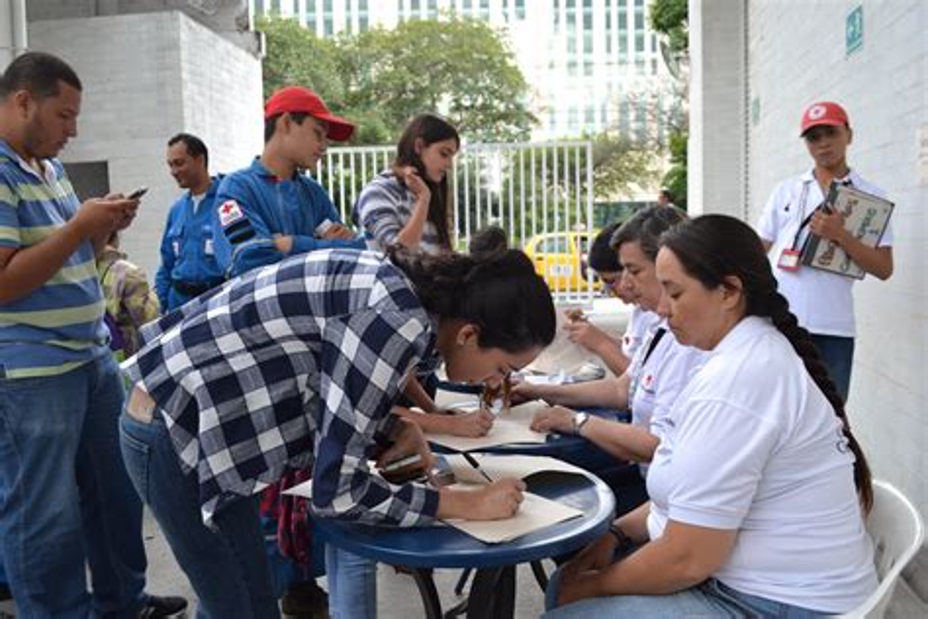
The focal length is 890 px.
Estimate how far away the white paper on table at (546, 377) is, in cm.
322.0
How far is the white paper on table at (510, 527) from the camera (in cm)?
171.3
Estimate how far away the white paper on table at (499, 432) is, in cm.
242.0
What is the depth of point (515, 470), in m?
2.067
